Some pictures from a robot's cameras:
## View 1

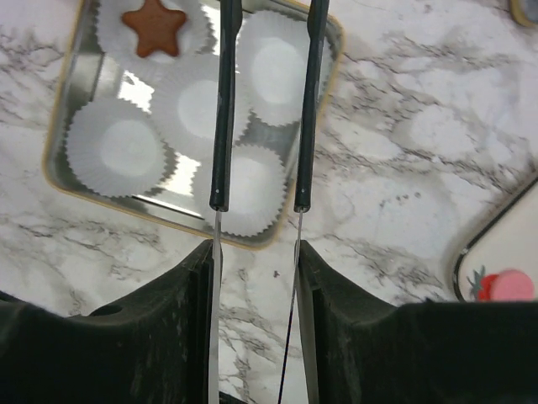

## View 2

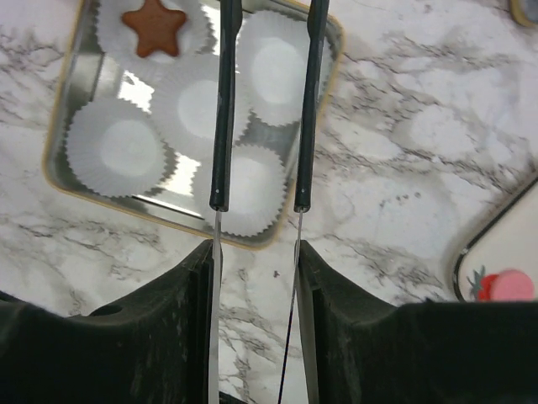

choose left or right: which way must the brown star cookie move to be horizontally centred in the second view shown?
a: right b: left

a

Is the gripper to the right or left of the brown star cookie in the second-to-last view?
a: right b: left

a

